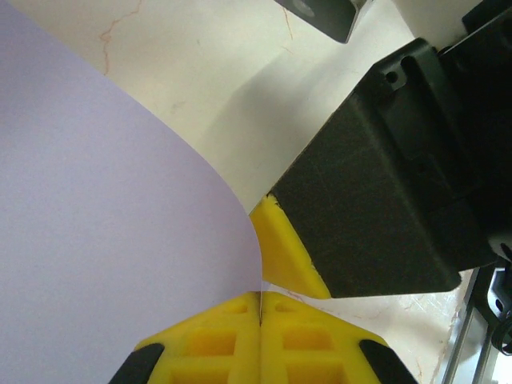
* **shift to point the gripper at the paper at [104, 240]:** Left 60 millimetres / up 3 millimetres
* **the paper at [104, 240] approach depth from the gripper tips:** 30 millimetres
